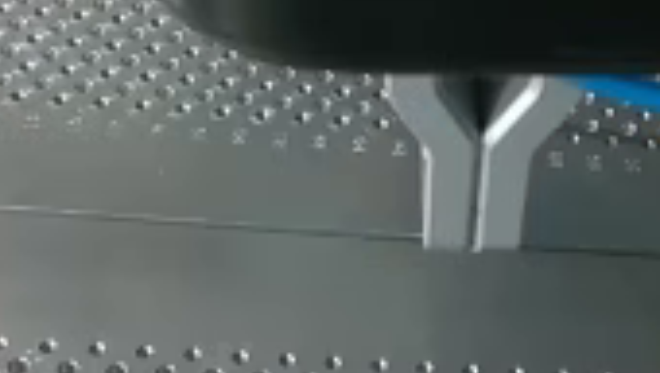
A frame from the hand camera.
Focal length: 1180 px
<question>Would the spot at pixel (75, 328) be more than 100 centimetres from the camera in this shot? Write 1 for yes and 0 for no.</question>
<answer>0</answer>
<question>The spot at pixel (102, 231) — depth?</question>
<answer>54 centimetres</answer>
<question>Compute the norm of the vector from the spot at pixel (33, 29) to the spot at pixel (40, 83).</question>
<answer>4 centimetres</answer>
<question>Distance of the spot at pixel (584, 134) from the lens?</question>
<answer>61 centimetres</answer>
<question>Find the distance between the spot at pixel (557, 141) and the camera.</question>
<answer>60 centimetres</answer>
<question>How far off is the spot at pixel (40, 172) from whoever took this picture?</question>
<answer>56 centimetres</answer>
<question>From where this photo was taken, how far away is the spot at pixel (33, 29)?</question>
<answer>62 centimetres</answer>
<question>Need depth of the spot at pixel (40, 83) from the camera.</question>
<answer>60 centimetres</answer>
